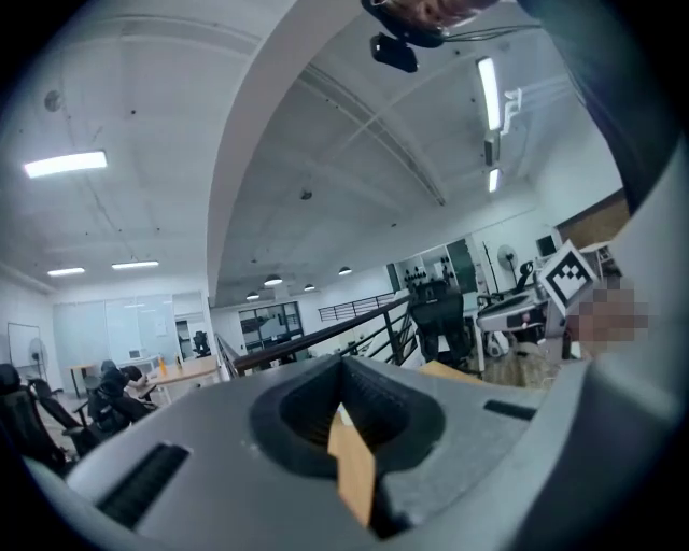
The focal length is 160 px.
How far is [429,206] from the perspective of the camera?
16.589 ft

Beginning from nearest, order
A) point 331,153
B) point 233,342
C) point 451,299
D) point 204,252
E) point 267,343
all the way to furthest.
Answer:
point 451,299 < point 331,153 < point 204,252 < point 233,342 < point 267,343

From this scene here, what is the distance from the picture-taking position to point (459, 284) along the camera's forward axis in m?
5.113

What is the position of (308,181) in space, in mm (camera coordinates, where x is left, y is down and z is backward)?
(690, -1816, -2856)

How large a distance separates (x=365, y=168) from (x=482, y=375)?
373.1cm

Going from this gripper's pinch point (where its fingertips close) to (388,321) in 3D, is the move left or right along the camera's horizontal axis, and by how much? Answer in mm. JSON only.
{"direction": "right", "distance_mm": 500}

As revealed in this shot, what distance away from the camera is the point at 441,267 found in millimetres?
5418

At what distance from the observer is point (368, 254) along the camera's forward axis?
6292 mm

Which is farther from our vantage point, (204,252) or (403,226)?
(403,226)

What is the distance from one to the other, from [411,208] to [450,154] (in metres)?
2.410

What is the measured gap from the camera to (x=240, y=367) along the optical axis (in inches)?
28.94

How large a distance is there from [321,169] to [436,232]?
4273 mm

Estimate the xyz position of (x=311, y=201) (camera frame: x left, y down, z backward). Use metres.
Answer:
(0.743, -1.681, -3.506)

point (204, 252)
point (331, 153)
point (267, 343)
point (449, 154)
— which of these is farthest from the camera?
point (267, 343)

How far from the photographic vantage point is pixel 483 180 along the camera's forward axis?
3.656 m

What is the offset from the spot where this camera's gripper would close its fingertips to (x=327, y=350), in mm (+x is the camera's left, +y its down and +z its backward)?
(884, 4053, -8169)

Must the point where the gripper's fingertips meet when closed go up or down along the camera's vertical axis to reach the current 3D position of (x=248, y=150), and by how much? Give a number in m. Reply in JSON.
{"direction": "up", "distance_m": 0.807}

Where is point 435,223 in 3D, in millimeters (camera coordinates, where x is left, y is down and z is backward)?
(-3119, -1757, -4971)

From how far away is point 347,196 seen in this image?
3.650 meters

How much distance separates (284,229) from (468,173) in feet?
17.640

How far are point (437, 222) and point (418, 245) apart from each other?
105.6 cm

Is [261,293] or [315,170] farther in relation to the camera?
[261,293]

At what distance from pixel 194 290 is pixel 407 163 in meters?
6.148

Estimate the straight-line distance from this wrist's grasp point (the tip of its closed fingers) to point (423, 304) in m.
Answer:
1.469

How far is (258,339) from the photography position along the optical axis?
5745 mm

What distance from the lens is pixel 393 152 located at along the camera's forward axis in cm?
226.6

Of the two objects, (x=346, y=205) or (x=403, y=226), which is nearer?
(x=346, y=205)
